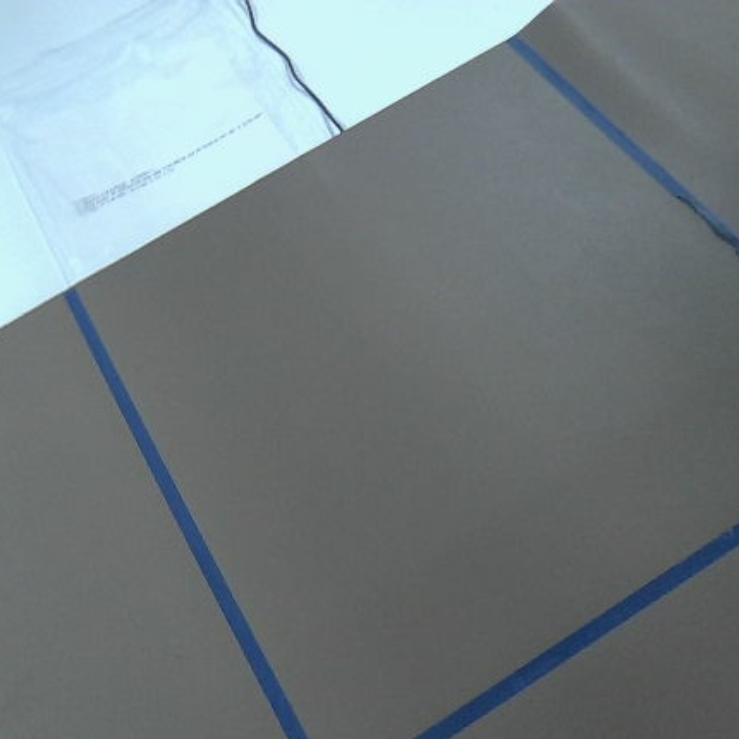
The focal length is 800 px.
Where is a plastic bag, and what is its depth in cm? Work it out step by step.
Pixel: (145, 121)
Edge pixels: (24, 190), (269, 50)
Size in pixels = sqrt((269 - 24)**2 + (190 - 50)**2) = 282 px
Actual size ~ 28.8 cm
Distance = focal length * actual size / size in pixels = 800 * 28.8 / 282 = 81.7 cm
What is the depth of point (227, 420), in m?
0.534
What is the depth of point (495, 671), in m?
0.442
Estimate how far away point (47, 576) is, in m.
0.508
